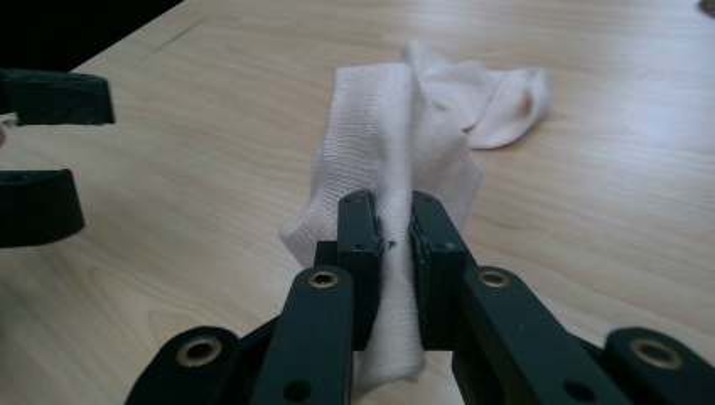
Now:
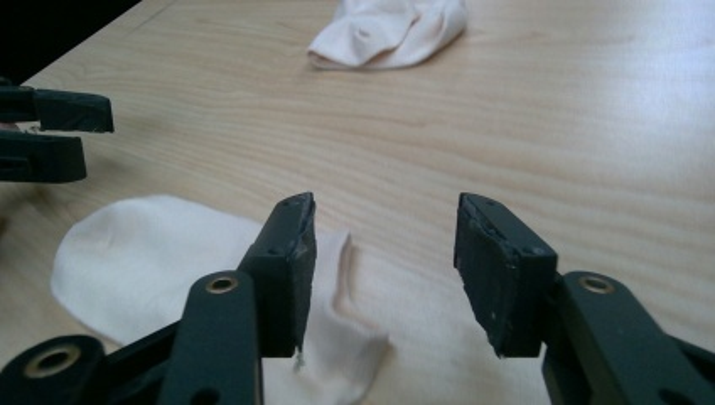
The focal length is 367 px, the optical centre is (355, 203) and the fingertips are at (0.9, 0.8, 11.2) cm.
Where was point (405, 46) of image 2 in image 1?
[483, 125]
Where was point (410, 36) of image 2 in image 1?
[488, 113]
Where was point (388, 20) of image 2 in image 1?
[462, 91]
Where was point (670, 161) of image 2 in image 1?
out of view
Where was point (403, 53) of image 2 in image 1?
[481, 133]
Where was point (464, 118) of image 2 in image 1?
[564, 228]
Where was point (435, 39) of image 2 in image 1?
[522, 122]
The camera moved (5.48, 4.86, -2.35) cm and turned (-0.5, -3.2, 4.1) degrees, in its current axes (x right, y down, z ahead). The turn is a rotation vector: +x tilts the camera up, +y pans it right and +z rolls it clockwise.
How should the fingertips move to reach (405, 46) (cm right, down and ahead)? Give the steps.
In image 1: (483, 125)
Lens distortion: small
With the camera's turn undone = (483, 125) rotated by (0.5, 3.2, -4.1) degrees = (501, 110)
Shift in x = 501 - 405 = 96 px
Pixels from centre = 501 - 355 = 146 px
Depth = (focal length * move right - pixels from centre * move ahead) / shift = (367 * 5.48 - 146 * (-2.35)) / 96 = (2011.16 - (-343.1)) / 96 = 2354.26 / 96 = 24.5 cm
Right of the camera = (x - centre x) * depth / focal length = (405 - 355) * 24.5 / 367 = 3.3 cm
Down from the camera = (y - centre y) * depth / focal length = (46 - 203) * 24.5 / 367 = -10.5 cm
Offset = (right, down, depth) - fingertips = (3.3, -10.5, 24.5) - (0.9, 0.8, 11.2) = (2.4, -11.3, 13.3) cm
Between the fingers? no
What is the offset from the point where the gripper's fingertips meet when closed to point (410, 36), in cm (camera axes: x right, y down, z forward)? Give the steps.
In image 1: (488, 113)
Lens distortion: small
With the camera's turn undone = (488, 113) rotated by (0.5, 3.2, -4.1) degrees = (505, 97)
Shift in x = 505 - 410 = 95 px
Pixels from centre = 505 - 355 = 150 px
Depth = (focal length * move right - pixels from centre * move ahead) / shift = (367 * 5.48 - 150 * (-2.35)) / 95 = (2011.16 - (-352.5)) / 95 = 2363.66 / 95 = 24.9 cm
Right of the camera = (x - centre x) * depth / focal length = (410 - 355) * 24.9 / 367 = 3.7 cm
Down from the camera = (y - centre y) * depth / focal length = (36 - 203) * 24.9 / 367 = -11.3 cm
Offset = (right, down, depth) - fingertips = (3.7, -11.3, 24.9) - (0.9, 0.8, 11.2) = (2.8, -12.1, 13.7) cm
Between the fingers? no
